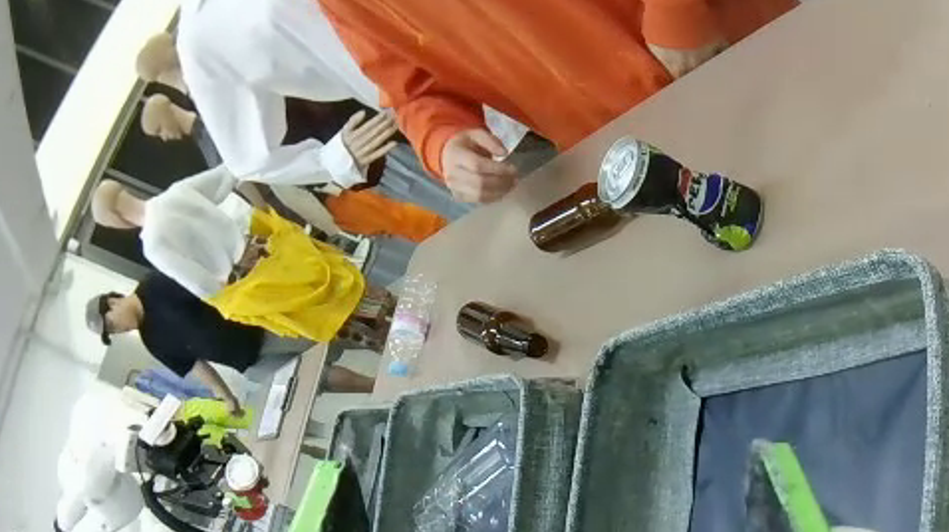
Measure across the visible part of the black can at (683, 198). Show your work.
Physical size ≈ 13.9 cm
Opposite edges: (602, 164), (759, 231)
Size in pixels = √((759 - 602)² + (231 - 164)²) = 171 px
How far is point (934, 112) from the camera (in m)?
0.444
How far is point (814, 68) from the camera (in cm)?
57.1
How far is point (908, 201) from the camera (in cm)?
44.4
